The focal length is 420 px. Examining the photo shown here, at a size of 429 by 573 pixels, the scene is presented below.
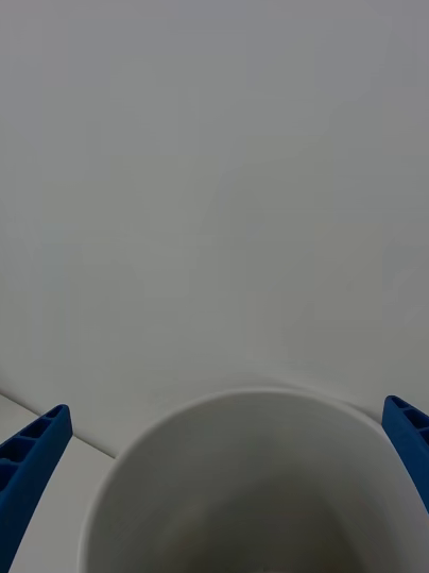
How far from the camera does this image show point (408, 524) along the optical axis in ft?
0.801

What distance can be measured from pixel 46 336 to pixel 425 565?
457 mm

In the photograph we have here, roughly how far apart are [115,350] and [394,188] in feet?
1.076

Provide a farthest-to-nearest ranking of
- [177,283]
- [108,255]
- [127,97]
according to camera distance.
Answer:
[108,255]
[177,283]
[127,97]

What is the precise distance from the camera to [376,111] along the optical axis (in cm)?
22.1

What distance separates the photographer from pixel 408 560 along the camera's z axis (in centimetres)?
24.3

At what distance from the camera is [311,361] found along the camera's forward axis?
30.9 centimetres

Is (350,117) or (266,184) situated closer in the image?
(350,117)

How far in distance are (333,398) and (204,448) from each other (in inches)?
4.27

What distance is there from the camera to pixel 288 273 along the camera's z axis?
0.948 ft

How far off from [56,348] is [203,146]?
34.9 cm

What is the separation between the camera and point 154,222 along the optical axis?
343 millimetres

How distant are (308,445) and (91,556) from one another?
0.171m

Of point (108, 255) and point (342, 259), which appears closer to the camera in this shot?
point (342, 259)

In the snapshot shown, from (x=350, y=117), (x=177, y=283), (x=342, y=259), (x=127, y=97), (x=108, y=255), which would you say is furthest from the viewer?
(x=108, y=255)

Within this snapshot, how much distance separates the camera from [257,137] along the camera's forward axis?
0.868ft

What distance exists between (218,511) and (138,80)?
34.5 centimetres

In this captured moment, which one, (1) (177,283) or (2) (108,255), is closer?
(1) (177,283)

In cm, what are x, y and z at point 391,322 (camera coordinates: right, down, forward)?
(11.2, 2.3, 26.0)

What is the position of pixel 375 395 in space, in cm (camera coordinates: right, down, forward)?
(11.3, 7.7, 28.9)

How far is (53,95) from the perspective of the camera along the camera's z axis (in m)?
0.349

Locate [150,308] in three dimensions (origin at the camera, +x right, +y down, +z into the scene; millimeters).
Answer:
(-59, 21, 390)

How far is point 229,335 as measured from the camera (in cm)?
34.5
